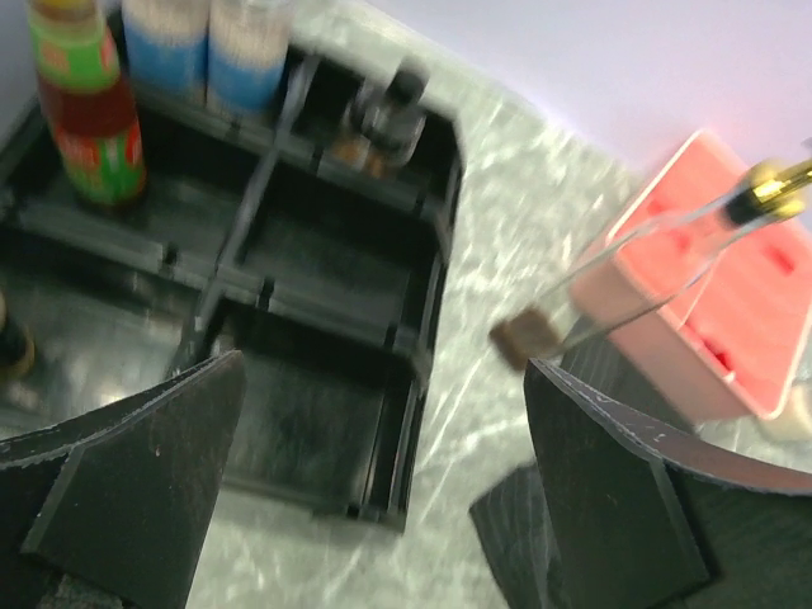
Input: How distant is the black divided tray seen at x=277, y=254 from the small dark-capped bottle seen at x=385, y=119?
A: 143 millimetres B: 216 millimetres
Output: A
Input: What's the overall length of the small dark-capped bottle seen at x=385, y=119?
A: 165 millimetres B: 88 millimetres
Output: B
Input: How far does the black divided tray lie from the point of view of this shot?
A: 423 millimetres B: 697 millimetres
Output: A
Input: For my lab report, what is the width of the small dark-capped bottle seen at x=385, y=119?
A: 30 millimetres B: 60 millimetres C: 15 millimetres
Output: B
